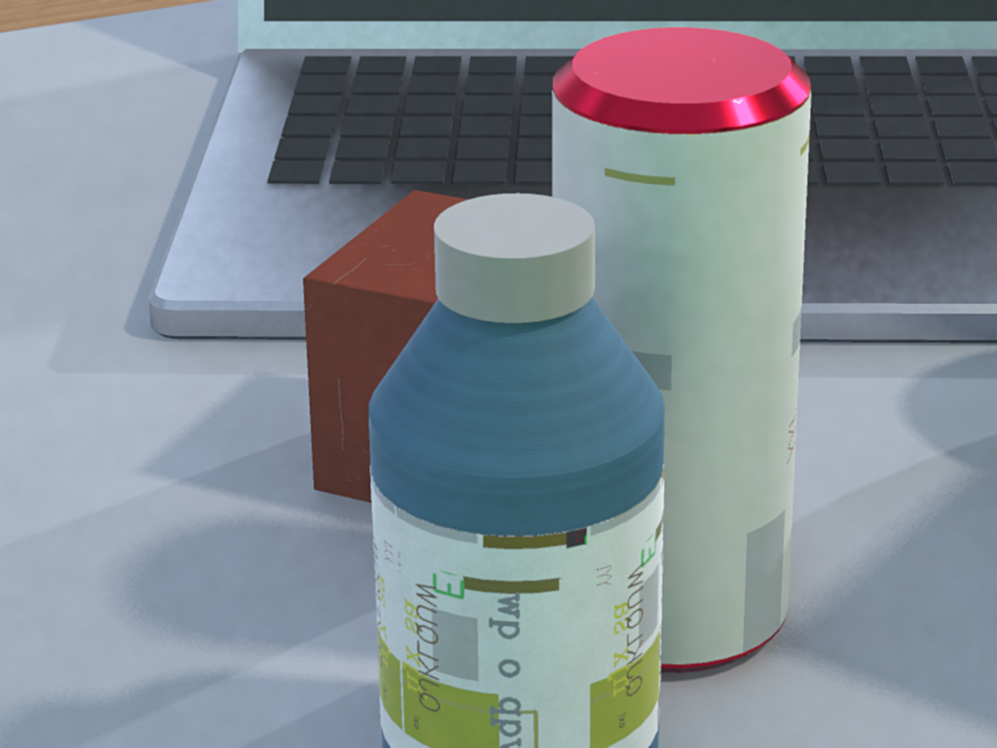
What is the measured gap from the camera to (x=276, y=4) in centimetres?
89.9

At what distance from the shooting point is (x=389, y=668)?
0.511 meters

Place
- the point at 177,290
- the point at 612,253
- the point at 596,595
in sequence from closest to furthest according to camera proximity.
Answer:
the point at 596,595, the point at 612,253, the point at 177,290

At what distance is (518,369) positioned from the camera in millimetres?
476

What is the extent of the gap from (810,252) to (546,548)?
280mm

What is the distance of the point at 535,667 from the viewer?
49.3 cm

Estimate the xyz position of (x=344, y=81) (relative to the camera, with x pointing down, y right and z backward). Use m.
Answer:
(-0.098, -0.052, -0.868)

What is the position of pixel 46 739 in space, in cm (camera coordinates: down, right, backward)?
(7.8, -9.6, -55.2)

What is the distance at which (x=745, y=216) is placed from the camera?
52.0 cm

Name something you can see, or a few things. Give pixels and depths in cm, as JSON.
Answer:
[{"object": "bottle", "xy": [517, 499], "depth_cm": 47.6}]

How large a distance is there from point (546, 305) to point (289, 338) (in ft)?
0.840

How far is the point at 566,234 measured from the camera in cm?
47.8

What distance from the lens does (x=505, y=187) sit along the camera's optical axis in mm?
787

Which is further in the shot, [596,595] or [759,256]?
[759,256]

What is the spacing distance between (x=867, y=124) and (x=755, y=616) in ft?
0.978

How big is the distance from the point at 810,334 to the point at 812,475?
0.074m

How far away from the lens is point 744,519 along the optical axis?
553 mm
